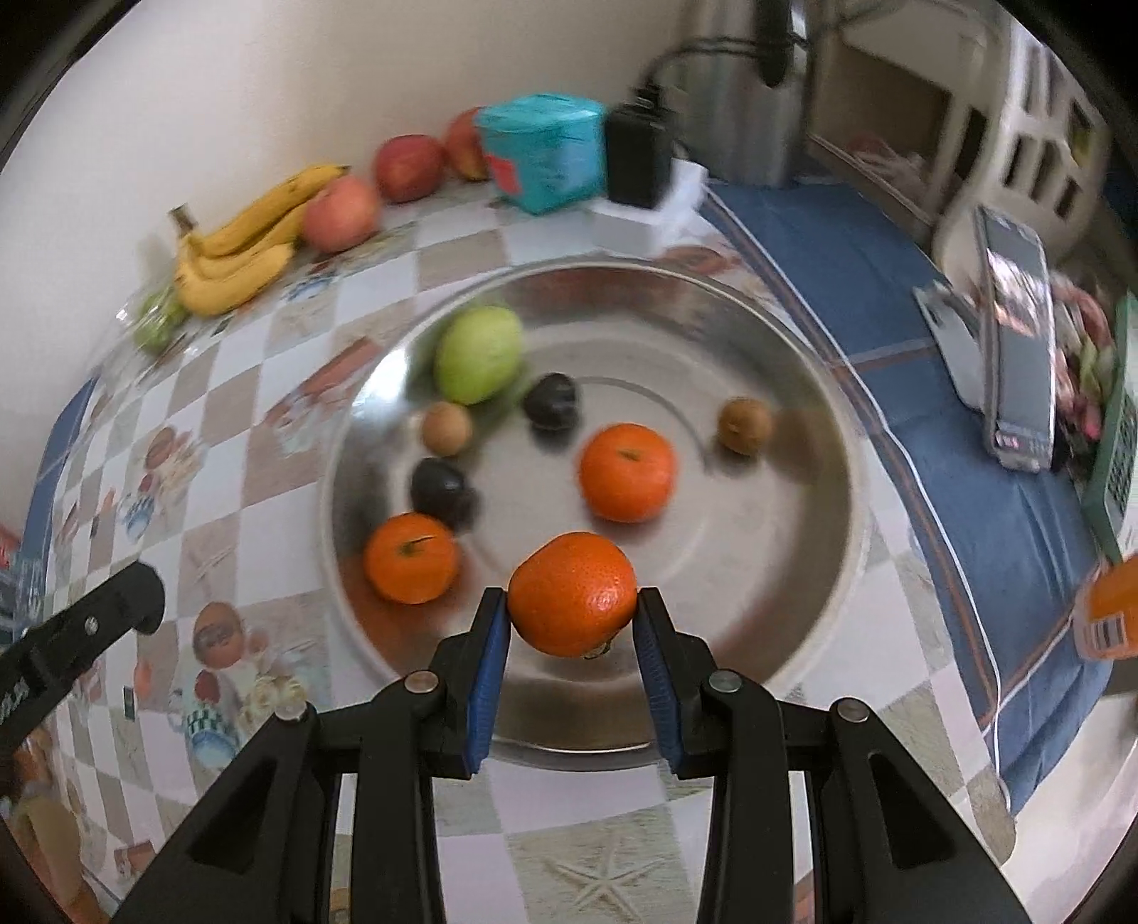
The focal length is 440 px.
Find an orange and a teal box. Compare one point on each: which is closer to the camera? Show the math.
Orange: pixel (570, 595), depth ≈ 10.4 cm
Teal box: pixel (543, 142), depth ≈ 23.0 cm
Comparison: 10.4 < 23.0
Closer: orange
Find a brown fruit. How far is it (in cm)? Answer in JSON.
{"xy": [745, 418], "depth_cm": 17.2}
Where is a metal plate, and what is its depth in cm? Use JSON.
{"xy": [752, 556], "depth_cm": 16.9}
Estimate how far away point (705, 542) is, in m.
0.175
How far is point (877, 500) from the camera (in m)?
0.172
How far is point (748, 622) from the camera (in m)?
0.156
